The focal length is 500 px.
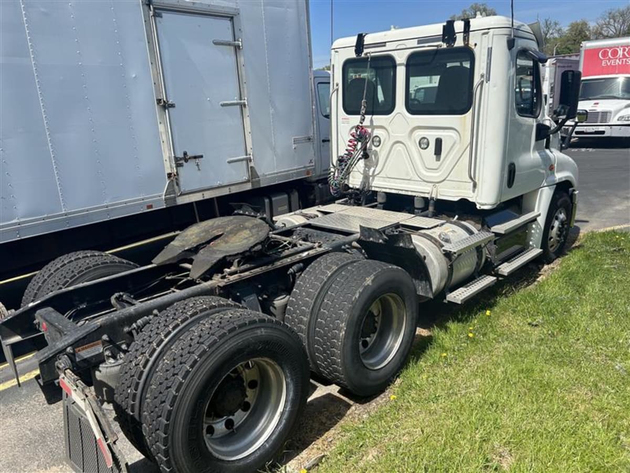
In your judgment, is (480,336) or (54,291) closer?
(54,291)

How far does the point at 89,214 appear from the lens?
5285 millimetres

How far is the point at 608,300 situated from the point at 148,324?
4.49 meters

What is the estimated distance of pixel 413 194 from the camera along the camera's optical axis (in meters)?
5.41

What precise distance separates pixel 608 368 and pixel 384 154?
2969 millimetres

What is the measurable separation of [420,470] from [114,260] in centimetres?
287

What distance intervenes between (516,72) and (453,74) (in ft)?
2.02

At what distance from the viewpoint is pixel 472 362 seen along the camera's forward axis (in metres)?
4.07

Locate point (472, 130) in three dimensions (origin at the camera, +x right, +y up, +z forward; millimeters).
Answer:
(1521, 1029, 4828)

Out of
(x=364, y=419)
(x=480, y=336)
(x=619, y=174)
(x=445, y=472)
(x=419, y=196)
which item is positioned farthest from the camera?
(x=619, y=174)

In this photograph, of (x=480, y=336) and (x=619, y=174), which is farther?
(x=619, y=174)

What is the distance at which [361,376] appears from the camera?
3562 mm

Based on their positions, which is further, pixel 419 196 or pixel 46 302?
pixel 419 196

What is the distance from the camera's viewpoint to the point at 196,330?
8.95 feet

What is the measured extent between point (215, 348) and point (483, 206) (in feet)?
10.8

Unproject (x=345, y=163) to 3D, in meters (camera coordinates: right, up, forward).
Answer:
(0.35, 0.84, 5.69)

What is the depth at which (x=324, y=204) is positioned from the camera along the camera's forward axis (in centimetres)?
856

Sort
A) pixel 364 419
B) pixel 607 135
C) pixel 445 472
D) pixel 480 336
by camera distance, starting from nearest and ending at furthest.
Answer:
pixel 445 472 → pixel 364 419 → pixel 480 336 → pixel 607 135

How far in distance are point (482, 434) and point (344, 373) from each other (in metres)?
0.95

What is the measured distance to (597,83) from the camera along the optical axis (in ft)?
60.0

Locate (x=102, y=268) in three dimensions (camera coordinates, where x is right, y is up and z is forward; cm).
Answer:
(-171, -26, 402)

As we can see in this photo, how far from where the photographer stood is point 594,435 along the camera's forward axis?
3.11m

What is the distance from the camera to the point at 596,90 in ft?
59.8
